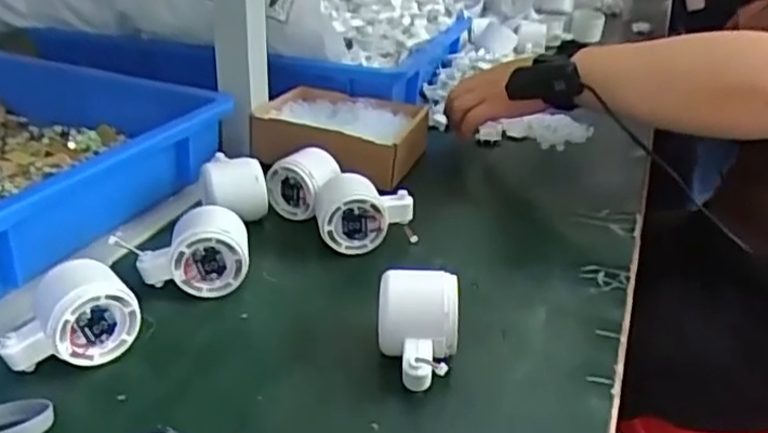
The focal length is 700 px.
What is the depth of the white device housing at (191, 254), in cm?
55.3
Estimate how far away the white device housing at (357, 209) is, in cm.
62.1
